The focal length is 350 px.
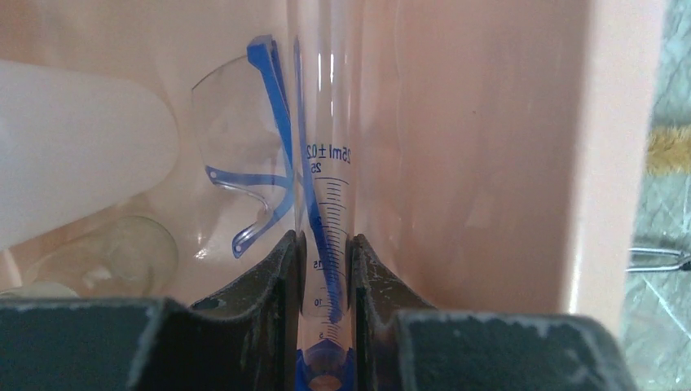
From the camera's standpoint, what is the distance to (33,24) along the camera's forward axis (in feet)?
0.52

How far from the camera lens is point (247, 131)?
0.17 metres

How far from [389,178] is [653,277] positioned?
7.03 inches

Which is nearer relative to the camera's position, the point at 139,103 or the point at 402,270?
the point at 139,103

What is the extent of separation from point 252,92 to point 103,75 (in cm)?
7.3

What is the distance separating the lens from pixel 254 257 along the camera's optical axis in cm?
18.9

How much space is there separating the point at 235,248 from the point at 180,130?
67 mm

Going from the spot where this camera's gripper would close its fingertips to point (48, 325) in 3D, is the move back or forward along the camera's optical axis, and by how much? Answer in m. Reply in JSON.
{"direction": "back", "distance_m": 0.117}

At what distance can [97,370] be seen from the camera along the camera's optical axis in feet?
0.10

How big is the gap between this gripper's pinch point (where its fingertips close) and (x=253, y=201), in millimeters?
55

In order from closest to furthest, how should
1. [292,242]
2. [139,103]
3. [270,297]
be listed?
[270,297] → [292,242] → [139,103]

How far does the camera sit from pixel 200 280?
19.3 centimetres

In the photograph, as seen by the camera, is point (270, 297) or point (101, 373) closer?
point (101, 373)

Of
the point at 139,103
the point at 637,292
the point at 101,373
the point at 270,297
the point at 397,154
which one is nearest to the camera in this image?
the point at 101,373

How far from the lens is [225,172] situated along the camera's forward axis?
0.18m

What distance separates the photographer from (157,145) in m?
0.16

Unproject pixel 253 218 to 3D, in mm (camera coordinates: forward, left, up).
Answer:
(184, 48, -11)

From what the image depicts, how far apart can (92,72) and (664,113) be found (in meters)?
0.30

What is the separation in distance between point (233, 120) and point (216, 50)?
0.114 feet

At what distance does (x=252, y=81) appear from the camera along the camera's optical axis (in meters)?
0.17

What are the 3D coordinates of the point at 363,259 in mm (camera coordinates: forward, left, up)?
(109, -6, -19)

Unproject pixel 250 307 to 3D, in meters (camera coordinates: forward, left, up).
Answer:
(0.071, 0.019, -0.022)

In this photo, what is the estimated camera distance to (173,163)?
176 mm

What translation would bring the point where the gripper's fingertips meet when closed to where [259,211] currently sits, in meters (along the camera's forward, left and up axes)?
(0.034, 0.038, 0.010)

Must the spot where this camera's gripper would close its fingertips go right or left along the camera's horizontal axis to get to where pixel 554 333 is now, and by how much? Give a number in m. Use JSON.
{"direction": "right", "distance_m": 0.026}

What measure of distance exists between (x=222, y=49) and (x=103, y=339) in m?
0.17

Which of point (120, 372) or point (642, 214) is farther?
point (642, 214)
